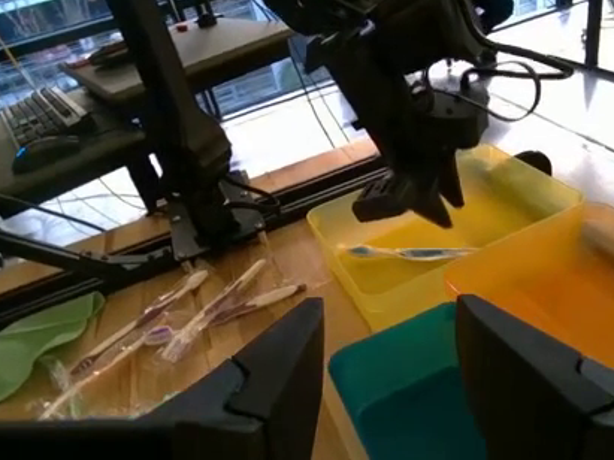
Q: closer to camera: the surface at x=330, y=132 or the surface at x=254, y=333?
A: The surface at x=254, y=333.
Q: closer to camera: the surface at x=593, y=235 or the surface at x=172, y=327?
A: The surface at x=593, y=235.
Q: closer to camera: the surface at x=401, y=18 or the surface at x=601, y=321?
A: The surface at x=401, y=18.
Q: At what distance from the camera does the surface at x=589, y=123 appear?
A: Depth: 238.3 cm.
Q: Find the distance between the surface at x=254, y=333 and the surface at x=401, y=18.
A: 34.1 cm or so.
